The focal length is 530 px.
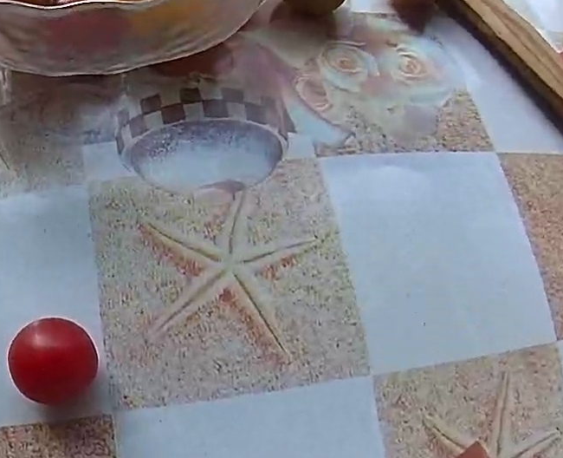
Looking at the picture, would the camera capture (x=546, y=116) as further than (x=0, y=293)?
Yes

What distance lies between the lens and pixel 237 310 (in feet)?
0.43

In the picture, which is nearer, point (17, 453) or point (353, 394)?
point (17, 453)

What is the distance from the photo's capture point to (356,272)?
0.470 feet

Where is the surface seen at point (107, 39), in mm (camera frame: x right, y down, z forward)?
(-41, -50, 125)

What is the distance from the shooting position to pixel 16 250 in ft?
0.42

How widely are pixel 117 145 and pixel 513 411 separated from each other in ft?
0.44

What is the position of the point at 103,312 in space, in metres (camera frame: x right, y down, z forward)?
(-0.044, 0.020, 0.126)

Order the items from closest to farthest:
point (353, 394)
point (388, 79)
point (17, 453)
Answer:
point (17, 453) < point (353, 394) < point (388, 79)

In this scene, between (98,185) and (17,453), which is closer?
(17,453)

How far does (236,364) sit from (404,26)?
143mm

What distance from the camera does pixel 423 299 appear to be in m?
0.14

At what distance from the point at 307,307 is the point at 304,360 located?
0.54 inches

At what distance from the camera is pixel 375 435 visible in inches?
4.95

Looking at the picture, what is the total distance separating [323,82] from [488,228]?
0.07m

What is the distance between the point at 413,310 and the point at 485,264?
0.101ft

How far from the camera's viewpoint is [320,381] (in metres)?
0.13

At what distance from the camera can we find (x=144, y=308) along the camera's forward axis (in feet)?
0.42

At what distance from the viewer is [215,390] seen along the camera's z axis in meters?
0.12

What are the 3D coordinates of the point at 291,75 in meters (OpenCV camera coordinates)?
(0.005, -0.050, 0.169)

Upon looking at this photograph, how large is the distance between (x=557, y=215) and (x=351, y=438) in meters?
0.11

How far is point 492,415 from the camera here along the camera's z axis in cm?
13.4

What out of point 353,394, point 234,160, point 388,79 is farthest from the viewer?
point 388,79
